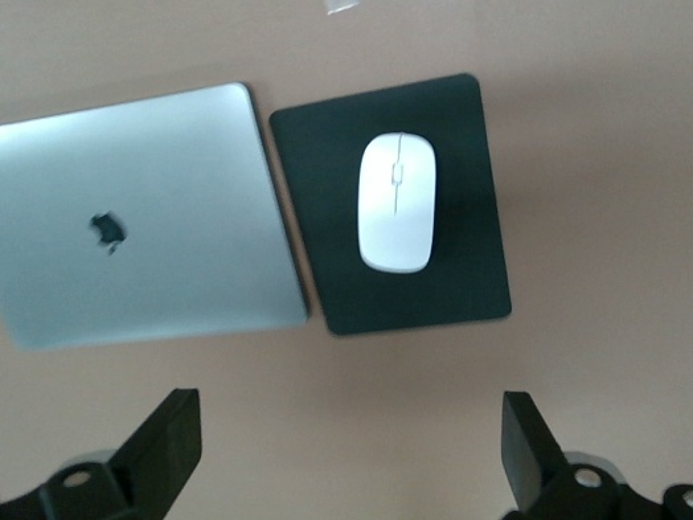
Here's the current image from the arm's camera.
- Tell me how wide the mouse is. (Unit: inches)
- The mouse has a width of 2.3 inches.
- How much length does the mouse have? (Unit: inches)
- The longest visible dimension of the mouse is 4.3 inches.
